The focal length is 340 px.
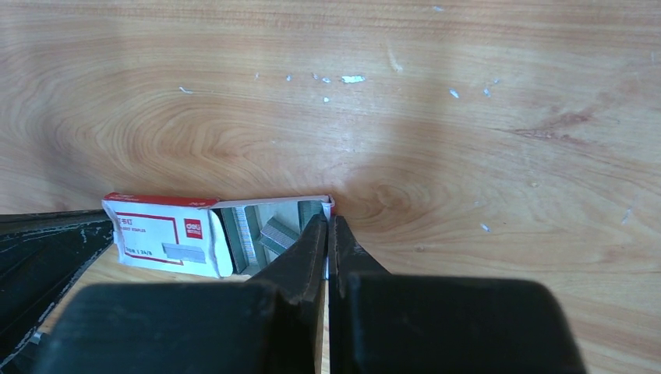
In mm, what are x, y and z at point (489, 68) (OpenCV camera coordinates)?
(56, -40, 115)

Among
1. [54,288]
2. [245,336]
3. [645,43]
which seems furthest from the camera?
[54,288]

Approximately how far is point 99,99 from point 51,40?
1.45 inches

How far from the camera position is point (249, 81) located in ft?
0.471

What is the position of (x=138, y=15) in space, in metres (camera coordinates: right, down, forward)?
(-0.085, -0.076, 0.149)

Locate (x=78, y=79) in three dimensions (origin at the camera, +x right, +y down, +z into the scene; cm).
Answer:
(-12.9, -5.4, 17.1)

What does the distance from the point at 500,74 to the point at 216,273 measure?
15.3cm

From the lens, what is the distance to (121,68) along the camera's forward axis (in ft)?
0.528

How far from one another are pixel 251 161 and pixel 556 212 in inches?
4.98

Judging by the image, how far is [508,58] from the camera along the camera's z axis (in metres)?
0.113

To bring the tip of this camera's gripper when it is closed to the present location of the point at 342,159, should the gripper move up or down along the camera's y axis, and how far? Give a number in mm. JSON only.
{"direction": "up", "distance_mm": 29}

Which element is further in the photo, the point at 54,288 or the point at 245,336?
the point at 54,288

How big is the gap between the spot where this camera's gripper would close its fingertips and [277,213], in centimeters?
1.8

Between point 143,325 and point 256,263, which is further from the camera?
point 256,263

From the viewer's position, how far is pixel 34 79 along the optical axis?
18.0cm

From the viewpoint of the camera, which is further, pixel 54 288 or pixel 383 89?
pixel 54 288

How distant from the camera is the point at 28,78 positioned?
0.181m

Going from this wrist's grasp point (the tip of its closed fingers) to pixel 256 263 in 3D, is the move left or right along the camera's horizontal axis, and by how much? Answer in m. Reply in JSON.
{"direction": "left", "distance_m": 0.028}

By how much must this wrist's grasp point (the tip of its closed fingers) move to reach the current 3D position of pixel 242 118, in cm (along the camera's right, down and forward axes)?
(-3.2, -4.8, 0.1)

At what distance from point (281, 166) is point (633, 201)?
13.3 centimetres

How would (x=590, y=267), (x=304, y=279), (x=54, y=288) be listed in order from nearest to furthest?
(x=304, y=279), (x=590, y=267), (x=54, y=288)

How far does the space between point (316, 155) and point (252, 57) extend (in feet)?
0.160

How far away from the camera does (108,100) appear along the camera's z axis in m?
0.170

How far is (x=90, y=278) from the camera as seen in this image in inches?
8.65

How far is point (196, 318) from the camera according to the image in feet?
0.104

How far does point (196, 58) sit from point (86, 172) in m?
0.104

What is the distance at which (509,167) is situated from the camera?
123 mm
